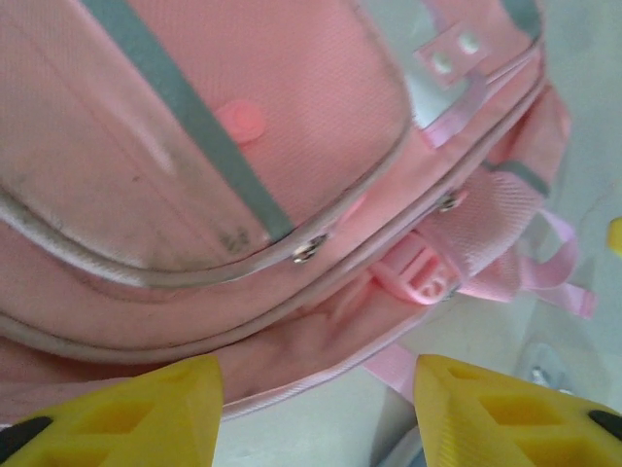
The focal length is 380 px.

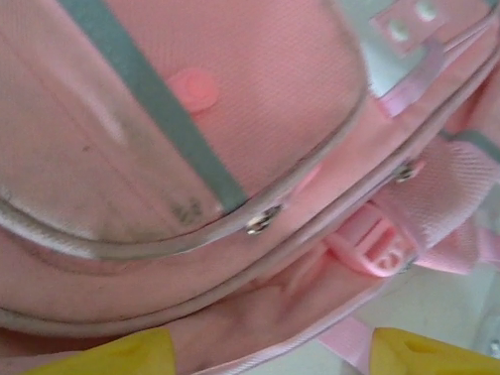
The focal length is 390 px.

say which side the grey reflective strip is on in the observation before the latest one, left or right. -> left
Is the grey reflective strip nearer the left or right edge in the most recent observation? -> left
